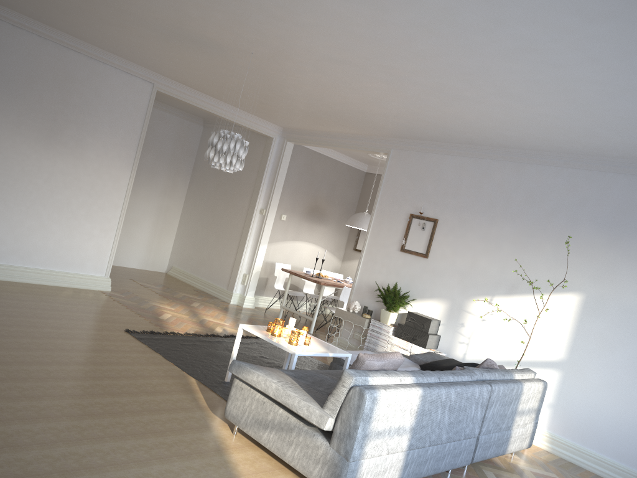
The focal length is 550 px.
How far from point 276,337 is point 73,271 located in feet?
11.2

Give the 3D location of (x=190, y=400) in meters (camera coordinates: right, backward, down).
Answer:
(-0.93, -4.03, 1.11)

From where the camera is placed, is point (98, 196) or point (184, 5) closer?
point (184, 5)

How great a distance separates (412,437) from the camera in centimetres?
330

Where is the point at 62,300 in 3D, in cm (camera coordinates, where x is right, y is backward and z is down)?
(-274, -591, 57)

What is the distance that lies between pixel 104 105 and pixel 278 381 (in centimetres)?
463

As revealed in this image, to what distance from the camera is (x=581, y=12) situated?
267 cm

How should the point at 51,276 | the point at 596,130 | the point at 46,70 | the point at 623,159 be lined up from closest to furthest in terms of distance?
the point at 596,130 → the point at 623,159 → the point at 46,70 → the point at 51,276

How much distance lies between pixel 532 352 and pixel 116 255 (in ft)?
21.8

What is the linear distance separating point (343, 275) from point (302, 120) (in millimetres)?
3521

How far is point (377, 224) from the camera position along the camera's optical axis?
6.95m

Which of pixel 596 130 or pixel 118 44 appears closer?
pixel 596 130

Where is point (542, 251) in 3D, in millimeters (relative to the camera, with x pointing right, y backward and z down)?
(2235, -5497, 40)

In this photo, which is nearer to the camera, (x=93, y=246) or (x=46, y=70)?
(x=46, y=70)

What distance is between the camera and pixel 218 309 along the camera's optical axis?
7.72 m

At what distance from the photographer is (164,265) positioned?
9.78m

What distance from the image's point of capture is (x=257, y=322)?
753 cm

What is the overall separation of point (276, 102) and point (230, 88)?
1.85 ft

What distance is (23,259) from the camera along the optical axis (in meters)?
6.25

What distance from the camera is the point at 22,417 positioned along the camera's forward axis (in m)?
3.09

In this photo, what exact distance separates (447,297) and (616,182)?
6.67 feet

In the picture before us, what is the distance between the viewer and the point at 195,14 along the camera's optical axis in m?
4.20

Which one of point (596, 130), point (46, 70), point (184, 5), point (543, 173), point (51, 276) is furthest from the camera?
point (51, 276)
